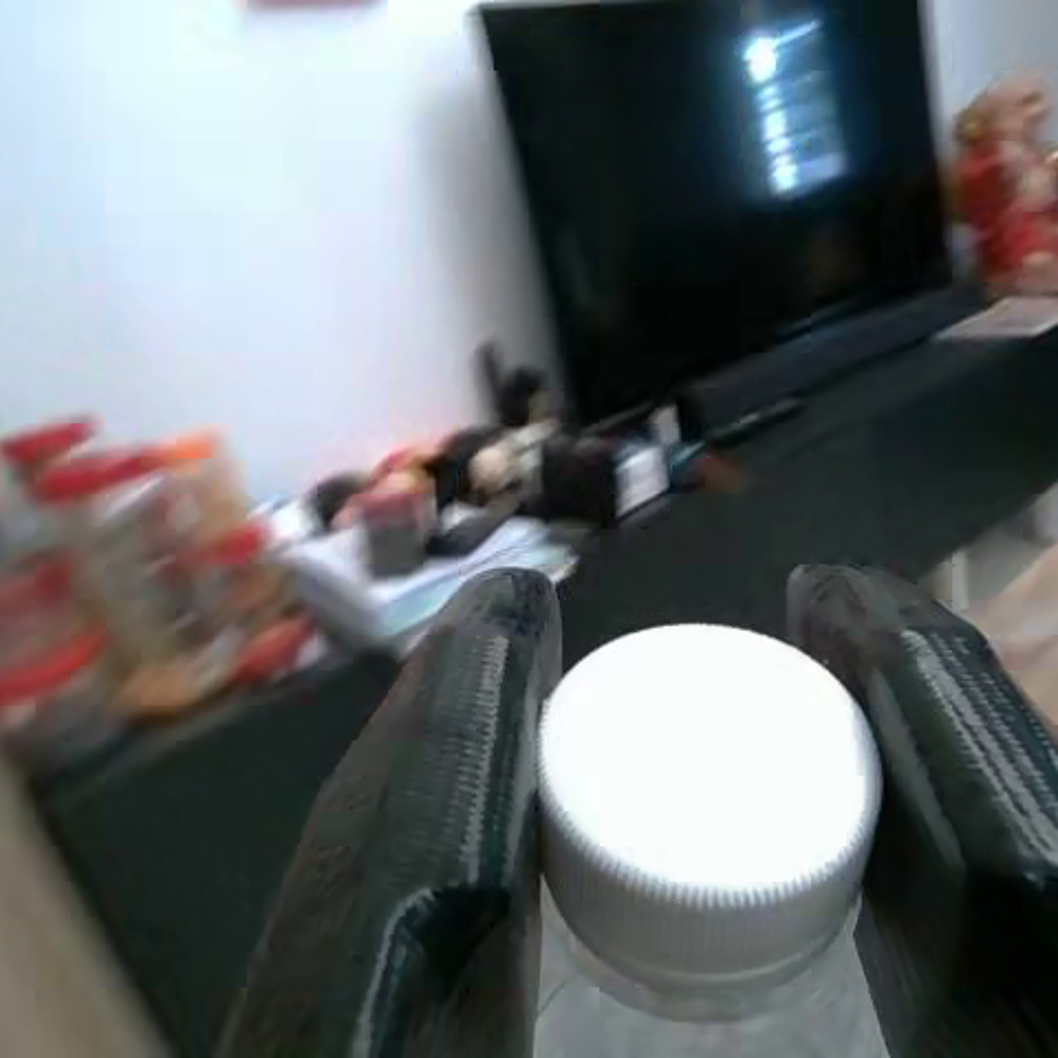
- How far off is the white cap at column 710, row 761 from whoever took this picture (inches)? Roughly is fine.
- 3 in
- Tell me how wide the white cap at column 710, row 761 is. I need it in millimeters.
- 26 mm
